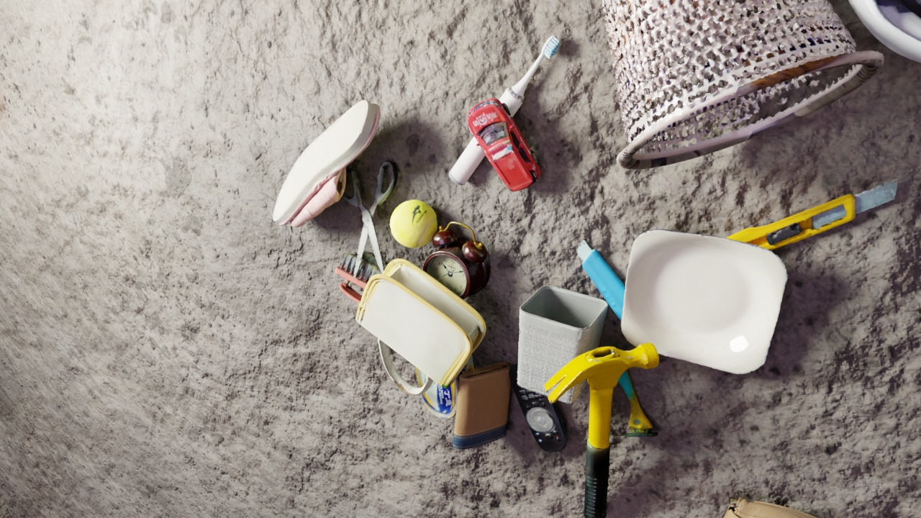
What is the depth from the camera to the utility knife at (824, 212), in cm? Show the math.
Opposite edges: (729, 239), (897, 182)
Physical size parallel to the image plane ≈ 18.5 cm
Apparent size = √((897 − 729)² + (239 − 182)²) = 177 px
Focal length ≈ 660 px
Distance = focal length × physical size ÷ apparent size = 660 × 18.5 ÷ 177 = 69.0 cm
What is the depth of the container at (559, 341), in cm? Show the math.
Opposite edges: (545, 286), (545, 395)
Physical size parallel to the image plane ≈ 13.7 cm
Apparent size = 395 − 286 = 109 px
Distance = focal length × physical size ÷ apparent size = 660 × 13.7 ÷ 109 = 83.0 cm
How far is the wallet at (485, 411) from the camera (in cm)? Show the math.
Opposite edges: (487, 365), (479, 446)
Physical size parallel to the image plane ≈ 11.3 cm
Apparent size = √((487 − 479)² + (446 − 365)²) = 81 px
Distance = focal length × physical size ÷ apparent size = 660 × 11.3 ÷ 81 = 92.1 cm
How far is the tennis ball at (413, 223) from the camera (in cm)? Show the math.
Opposite edges: (389, 223), (437, 223)
Physical size parallel to the image plane ≈ 6.6 cm
Apparent size = 437 − 389 = 48 px
Distance = focal length × physical size ÷ apparent size = 660 × 6.6 ÷ 48 = 90.8 cm
